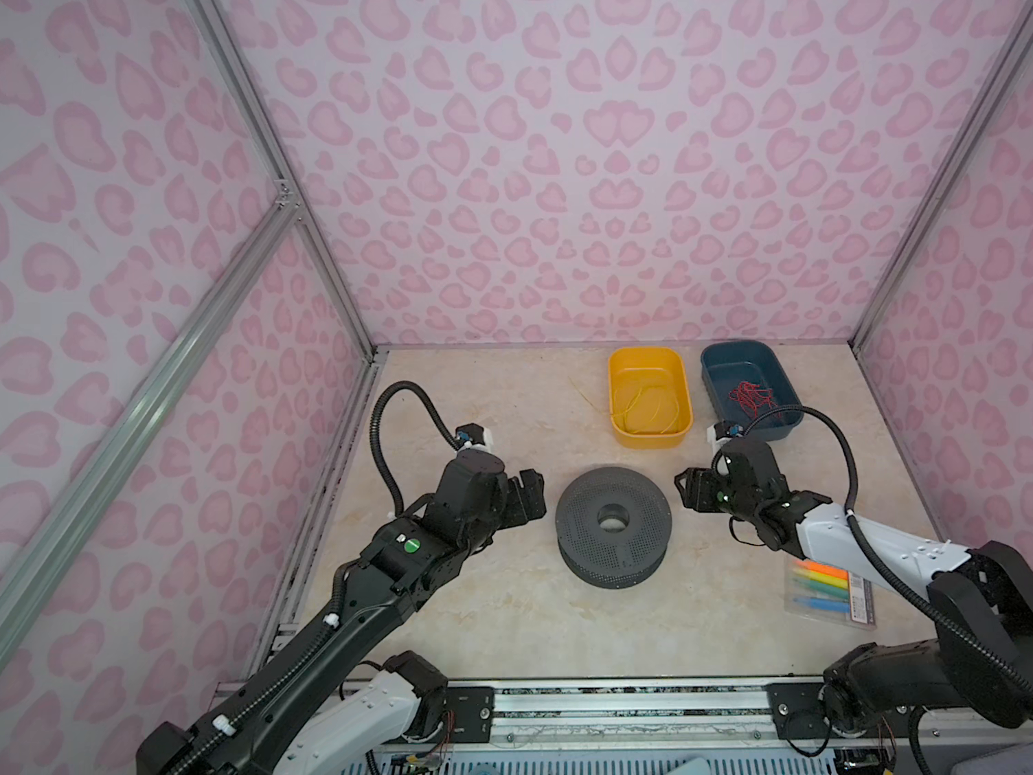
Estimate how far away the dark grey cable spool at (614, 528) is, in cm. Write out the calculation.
Real span ~ 19.5 cm
Edge pixels: (556, 528), (672, 528)
Apparent span = 672 - 556 = 116 px
Focal length ~ 510 px
Distance = focal length * real span / apparent span = 510 * 19.5 / 116 = 85.7 cm
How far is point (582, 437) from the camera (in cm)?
106.6
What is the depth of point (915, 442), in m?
1.079
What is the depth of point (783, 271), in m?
1.116
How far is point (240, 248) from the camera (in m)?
0.827
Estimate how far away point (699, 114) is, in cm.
87.6
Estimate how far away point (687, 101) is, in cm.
86.5
